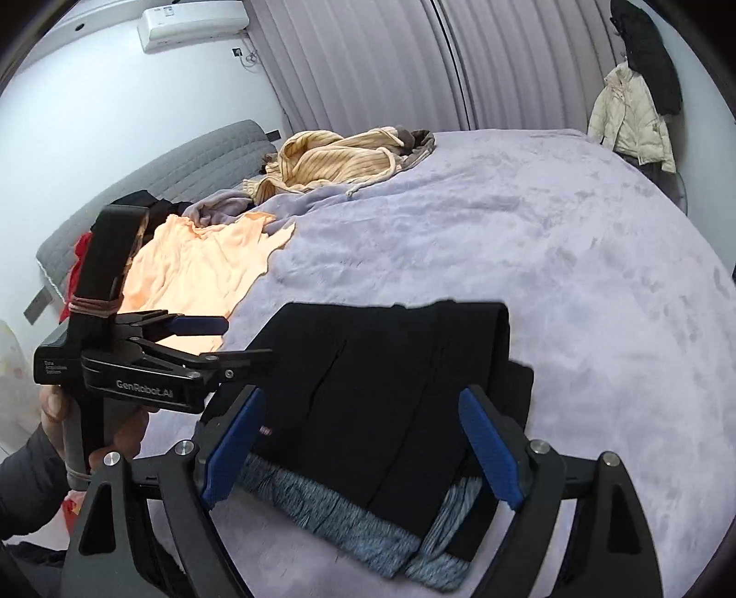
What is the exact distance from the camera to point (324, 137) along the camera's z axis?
884 millimetres

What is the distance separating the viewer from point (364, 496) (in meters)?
0.141

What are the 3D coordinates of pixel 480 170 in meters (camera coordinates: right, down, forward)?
(0.319, -0.381, 0.642)

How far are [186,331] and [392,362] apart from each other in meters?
0.173

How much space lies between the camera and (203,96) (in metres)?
1.317

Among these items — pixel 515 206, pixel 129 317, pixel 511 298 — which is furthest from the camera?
pixel 515 206

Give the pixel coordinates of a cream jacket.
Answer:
(630, 120)

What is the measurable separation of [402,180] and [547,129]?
4.348 ft

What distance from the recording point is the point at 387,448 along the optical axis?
0.159 m

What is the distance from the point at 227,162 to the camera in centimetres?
142.7

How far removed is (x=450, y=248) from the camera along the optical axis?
397 millimetres

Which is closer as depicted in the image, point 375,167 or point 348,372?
point 348,372

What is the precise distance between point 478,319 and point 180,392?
7.59 inches

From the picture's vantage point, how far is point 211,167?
135.2 centimetres

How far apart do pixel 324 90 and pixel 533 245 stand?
201.3cm

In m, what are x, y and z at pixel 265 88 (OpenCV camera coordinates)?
(-0.798, -1.868, 1.705)

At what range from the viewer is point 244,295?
1.638ft
